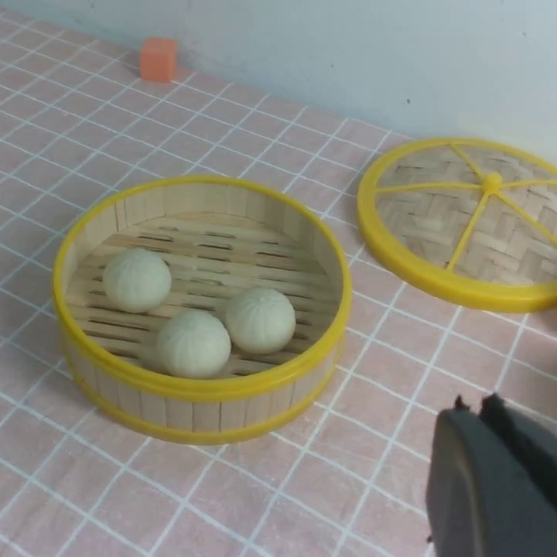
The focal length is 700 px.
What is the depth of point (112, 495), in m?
0.472
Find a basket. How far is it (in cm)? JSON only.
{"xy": [200, 384], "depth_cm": 44.5}
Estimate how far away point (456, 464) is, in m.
0.094
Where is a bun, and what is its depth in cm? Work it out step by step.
Position in the image: (194, 344)
Edge pixels: (155, 338), (230, 349)
Size in pixels = √((230 − 155)² + (349 − 338)²) = 76 px
Real size ≈ 5.1 cm
Depth = focal length × real size / size in pixels = 700 × 5.1 / 76 = 47.0 cm
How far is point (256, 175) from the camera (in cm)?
71.3
